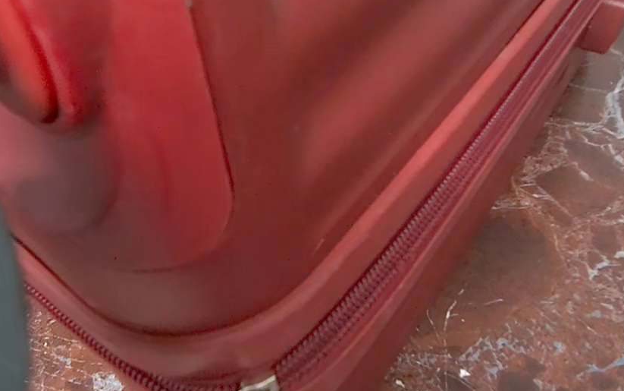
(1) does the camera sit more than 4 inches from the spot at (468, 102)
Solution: Yes
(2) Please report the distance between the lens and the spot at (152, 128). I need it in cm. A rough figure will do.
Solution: About 7 centimetres
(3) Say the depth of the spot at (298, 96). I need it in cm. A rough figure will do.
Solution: About 8 centimetres
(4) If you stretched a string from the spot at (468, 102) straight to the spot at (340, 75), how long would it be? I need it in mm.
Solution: About 62 millimetres
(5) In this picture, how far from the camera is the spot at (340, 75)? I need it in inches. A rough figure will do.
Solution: About 3 inches
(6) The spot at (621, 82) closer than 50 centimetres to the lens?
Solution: Yes
